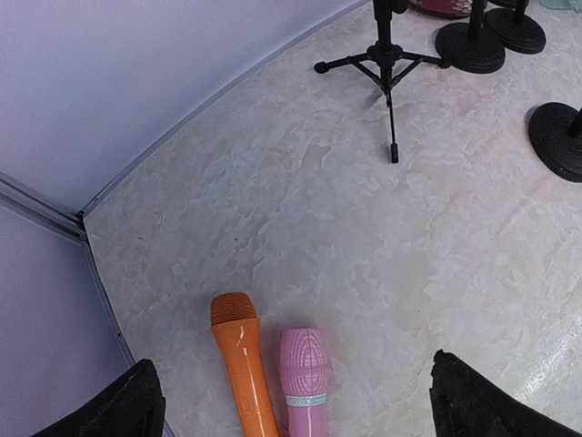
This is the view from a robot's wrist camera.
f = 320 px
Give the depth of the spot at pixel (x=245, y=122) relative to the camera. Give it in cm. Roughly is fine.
43 cm
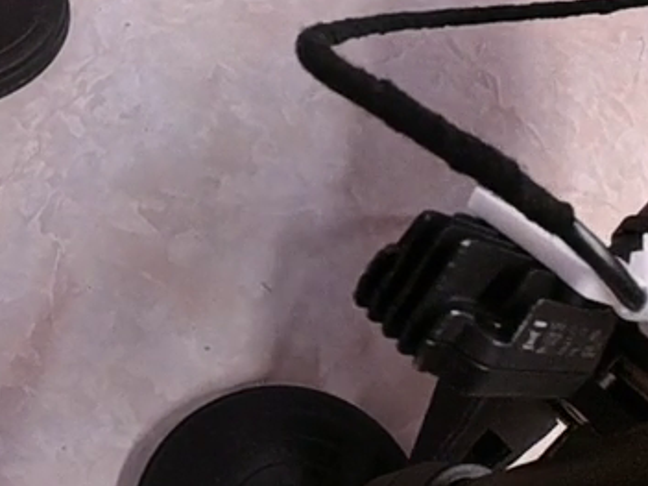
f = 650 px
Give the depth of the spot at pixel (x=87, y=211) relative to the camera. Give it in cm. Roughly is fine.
27 cm
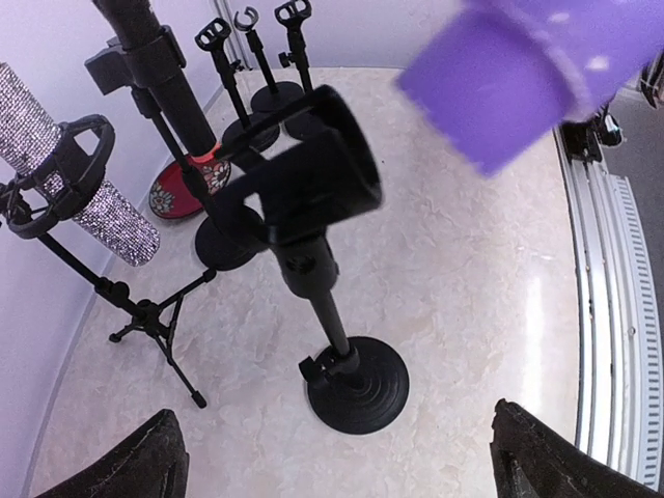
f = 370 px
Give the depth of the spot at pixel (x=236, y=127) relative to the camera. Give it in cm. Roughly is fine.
66 cm
